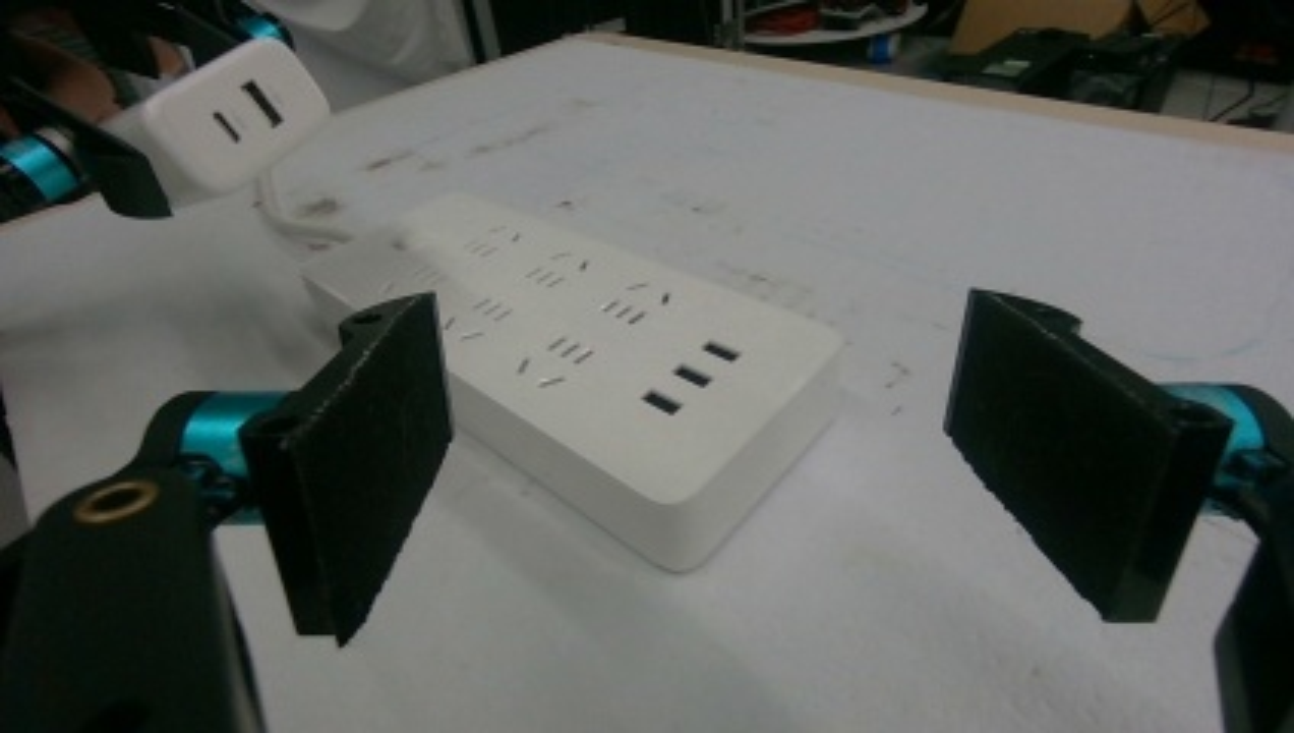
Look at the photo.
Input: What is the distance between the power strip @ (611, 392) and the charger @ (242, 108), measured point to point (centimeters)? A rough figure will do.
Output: 13cm
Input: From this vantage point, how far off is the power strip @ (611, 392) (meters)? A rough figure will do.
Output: 0.20m
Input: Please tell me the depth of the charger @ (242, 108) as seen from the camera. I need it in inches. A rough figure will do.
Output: 7in
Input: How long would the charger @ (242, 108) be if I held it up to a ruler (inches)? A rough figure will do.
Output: 2in
